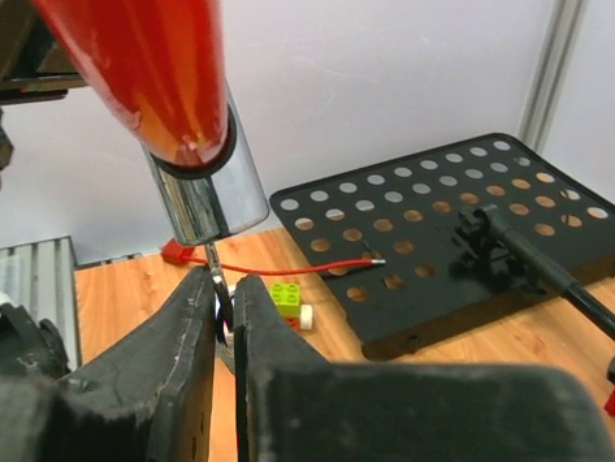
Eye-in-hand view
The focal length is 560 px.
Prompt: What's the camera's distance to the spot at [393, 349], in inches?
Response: 23 in

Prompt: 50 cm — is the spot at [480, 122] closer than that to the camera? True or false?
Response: false

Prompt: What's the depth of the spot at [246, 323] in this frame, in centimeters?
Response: 10 cm

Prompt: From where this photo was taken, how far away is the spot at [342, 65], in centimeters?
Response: 74 cm

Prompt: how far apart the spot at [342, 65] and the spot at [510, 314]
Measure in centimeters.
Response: 37 cm

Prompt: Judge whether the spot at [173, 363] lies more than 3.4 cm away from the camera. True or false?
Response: true

